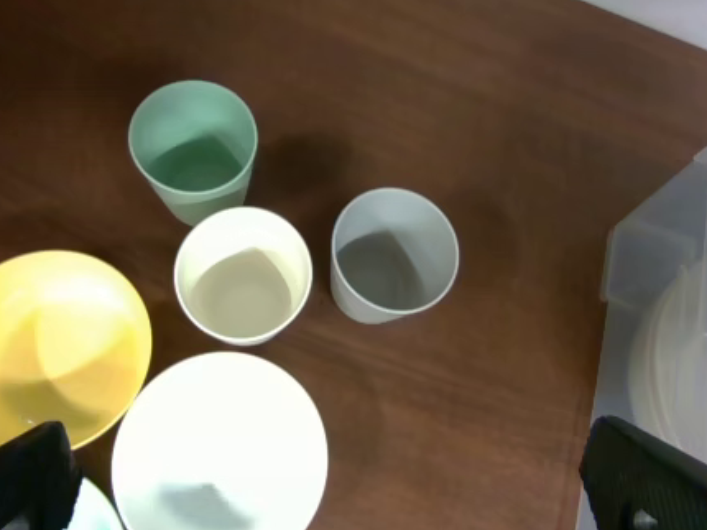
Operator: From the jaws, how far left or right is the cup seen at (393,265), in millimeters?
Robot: right by 43 millimeters
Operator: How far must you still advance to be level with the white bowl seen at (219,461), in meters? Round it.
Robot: 0.18 meters
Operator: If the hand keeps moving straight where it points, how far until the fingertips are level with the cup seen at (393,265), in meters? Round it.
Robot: 0.28 meters
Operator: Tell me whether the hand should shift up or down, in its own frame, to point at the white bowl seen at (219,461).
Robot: down
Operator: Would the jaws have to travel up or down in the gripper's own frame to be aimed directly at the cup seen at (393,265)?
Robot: down
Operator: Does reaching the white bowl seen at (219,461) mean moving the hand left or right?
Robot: left
